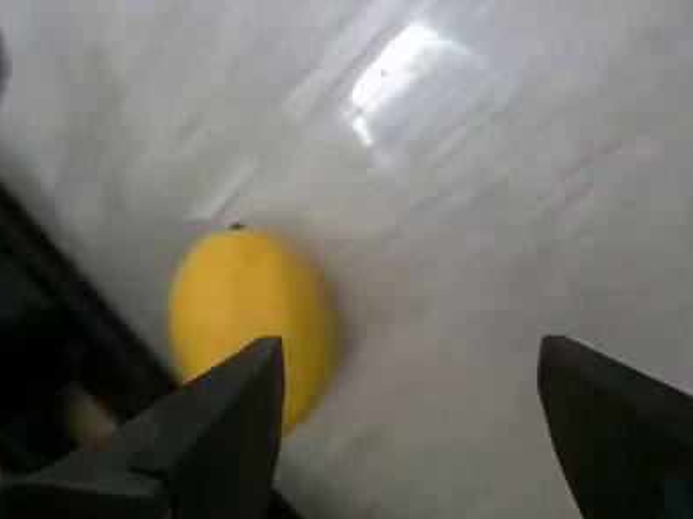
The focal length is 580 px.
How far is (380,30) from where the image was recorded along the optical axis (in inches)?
7.81

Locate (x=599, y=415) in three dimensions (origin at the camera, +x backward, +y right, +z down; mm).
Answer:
(-82, 37, 23)

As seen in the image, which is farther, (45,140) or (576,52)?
(45,140)

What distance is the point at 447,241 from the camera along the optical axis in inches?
8.01

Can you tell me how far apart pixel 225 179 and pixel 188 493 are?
16.6 cm

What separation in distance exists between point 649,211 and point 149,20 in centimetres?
19.0

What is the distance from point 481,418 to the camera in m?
0.210

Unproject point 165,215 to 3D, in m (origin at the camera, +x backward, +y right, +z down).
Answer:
(-0.222, -0.069, -0.017)

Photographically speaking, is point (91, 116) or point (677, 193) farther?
point (91, 116)

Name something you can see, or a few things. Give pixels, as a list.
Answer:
- yellow lemon (250,325)

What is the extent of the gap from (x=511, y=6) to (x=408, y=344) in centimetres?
12.2

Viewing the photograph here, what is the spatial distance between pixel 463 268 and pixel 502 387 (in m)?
0.046

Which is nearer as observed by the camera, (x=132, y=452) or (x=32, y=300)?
(x=132, y=452)

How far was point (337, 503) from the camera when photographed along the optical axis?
22.5 cm

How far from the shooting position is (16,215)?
225mm

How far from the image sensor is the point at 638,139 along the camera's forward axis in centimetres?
18.8

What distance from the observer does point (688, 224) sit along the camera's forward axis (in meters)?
0.188

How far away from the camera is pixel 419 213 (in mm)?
204
